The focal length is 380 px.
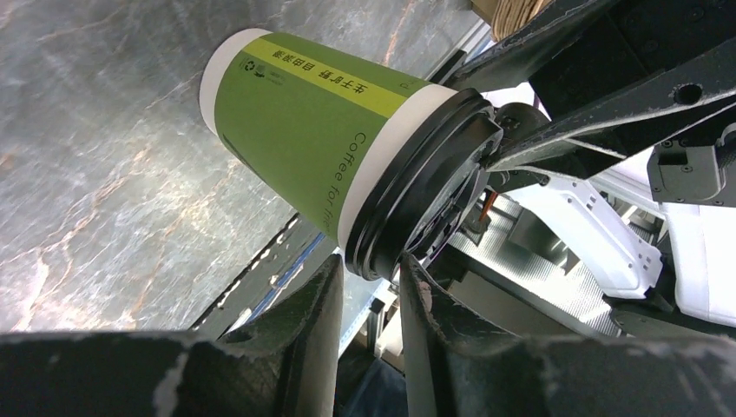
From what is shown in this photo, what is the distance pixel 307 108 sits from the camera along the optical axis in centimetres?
14.1

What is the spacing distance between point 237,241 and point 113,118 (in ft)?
0.425

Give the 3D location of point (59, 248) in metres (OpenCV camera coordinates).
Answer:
(-0.129, 0.016, 0.152)

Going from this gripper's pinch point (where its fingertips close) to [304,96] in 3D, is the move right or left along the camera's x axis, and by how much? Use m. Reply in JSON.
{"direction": "left", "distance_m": 0.025}

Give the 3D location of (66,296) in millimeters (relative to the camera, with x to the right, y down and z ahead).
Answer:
(-137, 39, 166)

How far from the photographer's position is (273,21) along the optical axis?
18.9cm

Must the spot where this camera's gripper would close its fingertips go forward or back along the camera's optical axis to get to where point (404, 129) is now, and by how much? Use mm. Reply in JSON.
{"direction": "back", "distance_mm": 23}

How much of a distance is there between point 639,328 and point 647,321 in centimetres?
2.3

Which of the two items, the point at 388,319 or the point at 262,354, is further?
the point at 388,319

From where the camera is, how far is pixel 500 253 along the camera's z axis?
422.6 cm

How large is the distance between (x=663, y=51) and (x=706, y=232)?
0.706 ft

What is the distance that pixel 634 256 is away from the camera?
1.340ft

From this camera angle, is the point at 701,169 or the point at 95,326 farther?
the point at 701,169

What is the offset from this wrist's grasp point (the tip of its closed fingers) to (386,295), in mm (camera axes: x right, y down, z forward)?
(31, 178, 712)

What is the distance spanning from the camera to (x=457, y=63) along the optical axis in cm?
45.4

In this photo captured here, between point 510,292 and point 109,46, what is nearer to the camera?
point 109,46

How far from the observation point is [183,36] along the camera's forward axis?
15.2 centimetres

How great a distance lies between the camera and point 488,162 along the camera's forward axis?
16.2 centimetres

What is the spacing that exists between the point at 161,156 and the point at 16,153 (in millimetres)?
53

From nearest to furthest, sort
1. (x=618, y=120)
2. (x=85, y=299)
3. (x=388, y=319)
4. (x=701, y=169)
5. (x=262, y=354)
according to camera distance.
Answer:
1. (x=262, y=354)
2. (x=618, y=120)
3. (x=85, y=299)
4. (x=701, y=169)
5. (x=388, y=319)

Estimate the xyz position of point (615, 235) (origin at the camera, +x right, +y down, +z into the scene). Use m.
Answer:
(0.260, 0.028, 0.401)

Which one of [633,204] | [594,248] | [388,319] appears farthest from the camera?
[388,319]

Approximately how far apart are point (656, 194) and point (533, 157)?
0.178 metres

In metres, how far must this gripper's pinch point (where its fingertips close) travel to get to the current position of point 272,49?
0.096

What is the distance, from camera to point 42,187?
0.134 m

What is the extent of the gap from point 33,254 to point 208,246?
0.313ft

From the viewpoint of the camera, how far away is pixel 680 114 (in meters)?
0.167
